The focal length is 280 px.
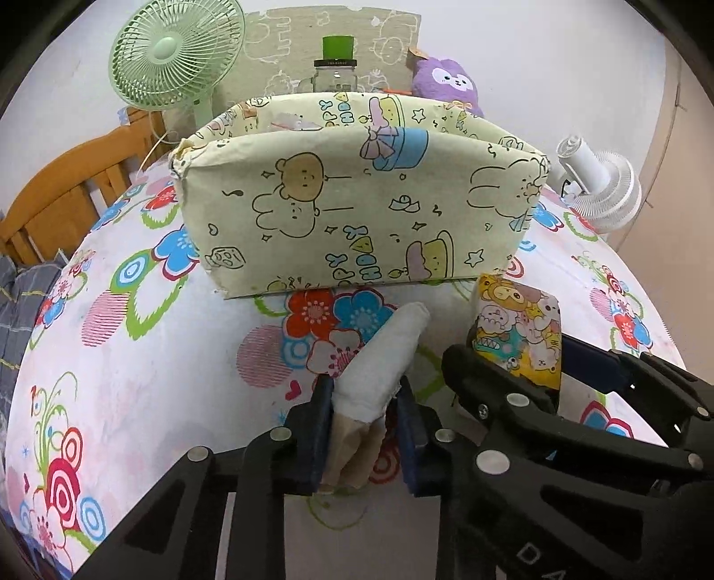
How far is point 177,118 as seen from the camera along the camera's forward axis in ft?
1.262

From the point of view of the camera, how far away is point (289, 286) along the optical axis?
154 millimetres

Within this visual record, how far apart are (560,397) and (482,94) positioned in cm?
68.8

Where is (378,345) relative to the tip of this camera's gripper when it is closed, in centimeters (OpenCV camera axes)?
(0.8, -2.1, -1.8)

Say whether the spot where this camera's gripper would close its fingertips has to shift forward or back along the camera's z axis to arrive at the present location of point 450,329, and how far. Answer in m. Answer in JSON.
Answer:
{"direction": "forward", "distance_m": 0.023}

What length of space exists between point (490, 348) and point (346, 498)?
0.089 m

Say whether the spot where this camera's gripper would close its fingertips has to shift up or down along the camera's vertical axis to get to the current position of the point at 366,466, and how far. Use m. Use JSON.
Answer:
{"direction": "down", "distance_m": 0.026}

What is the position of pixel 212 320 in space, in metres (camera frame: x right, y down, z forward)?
(-0.090, 0.005, 0.150)

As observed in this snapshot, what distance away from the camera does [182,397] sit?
119 millimetres

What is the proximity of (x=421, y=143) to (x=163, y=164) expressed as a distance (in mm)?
502

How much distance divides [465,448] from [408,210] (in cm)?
10.5

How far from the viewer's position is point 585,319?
0.535ft

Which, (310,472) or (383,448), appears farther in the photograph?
(383,448)

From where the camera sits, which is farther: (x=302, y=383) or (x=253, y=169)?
(x=302, y=383)

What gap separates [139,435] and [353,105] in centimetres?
28.5

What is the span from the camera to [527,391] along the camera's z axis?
6.9 cm

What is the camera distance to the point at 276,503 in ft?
0.171

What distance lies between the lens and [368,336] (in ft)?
0.487

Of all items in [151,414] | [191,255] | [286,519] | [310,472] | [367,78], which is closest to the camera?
[310,472]

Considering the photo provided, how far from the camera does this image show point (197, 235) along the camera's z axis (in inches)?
4.44

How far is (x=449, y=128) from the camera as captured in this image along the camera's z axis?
0.197m

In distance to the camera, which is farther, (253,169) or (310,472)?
(253,169)

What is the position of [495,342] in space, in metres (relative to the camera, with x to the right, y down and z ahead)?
(0.059, 0.013, 0.109)

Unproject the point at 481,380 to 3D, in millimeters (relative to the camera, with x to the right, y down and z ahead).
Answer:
(42, 24, 86)

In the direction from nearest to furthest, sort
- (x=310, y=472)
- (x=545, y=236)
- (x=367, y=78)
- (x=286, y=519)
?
(x=310, y=472) → (x=286, y=519) → (x=545, y=236) → (x=367, y=78)

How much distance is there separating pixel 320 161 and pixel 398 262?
0.074 m

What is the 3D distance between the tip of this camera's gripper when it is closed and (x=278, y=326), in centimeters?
5.6
